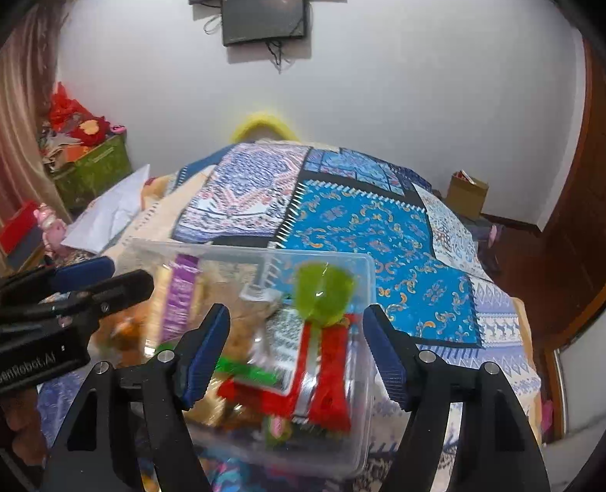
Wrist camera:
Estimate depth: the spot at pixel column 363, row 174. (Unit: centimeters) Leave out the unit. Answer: 42.5
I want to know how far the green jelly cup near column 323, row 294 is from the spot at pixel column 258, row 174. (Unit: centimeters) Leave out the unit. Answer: 28.6
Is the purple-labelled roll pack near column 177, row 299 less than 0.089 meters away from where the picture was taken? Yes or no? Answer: no
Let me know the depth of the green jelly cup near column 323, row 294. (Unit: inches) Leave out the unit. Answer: 7.0
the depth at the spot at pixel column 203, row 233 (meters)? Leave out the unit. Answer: 0.337
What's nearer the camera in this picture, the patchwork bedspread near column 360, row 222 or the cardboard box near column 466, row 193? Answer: patchwork bedspread
